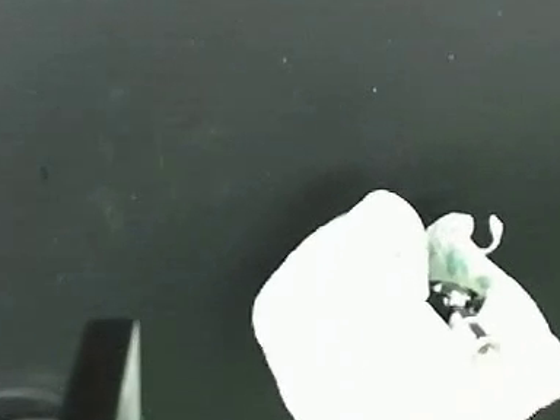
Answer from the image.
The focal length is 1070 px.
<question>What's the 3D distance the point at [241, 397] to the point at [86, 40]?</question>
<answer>0.287 m</answer>
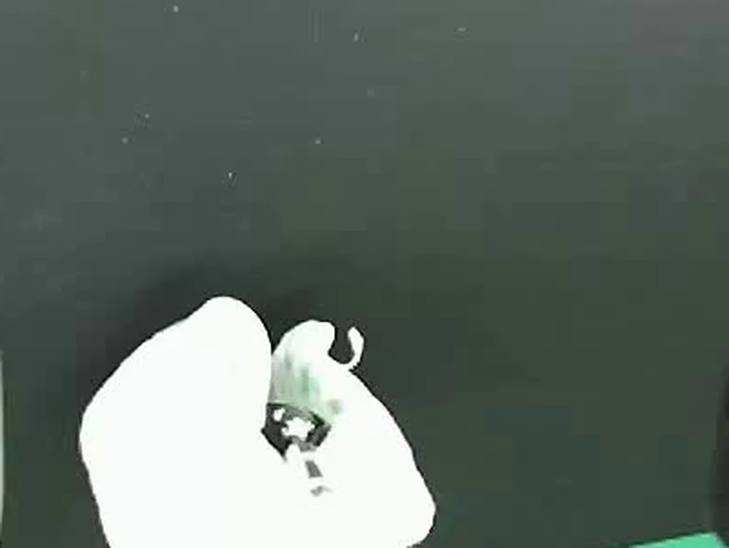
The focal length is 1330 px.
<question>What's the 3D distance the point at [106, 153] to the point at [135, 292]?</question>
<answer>0.087 m</answer>
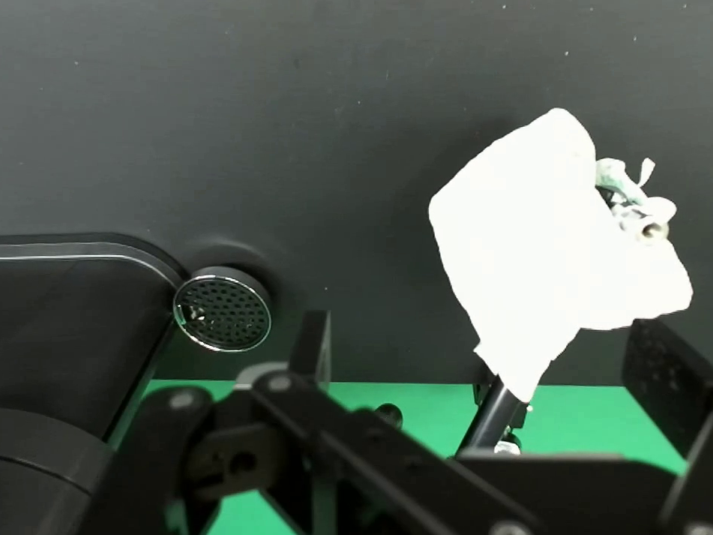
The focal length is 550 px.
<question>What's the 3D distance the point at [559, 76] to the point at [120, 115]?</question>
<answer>0.337 m</answer>
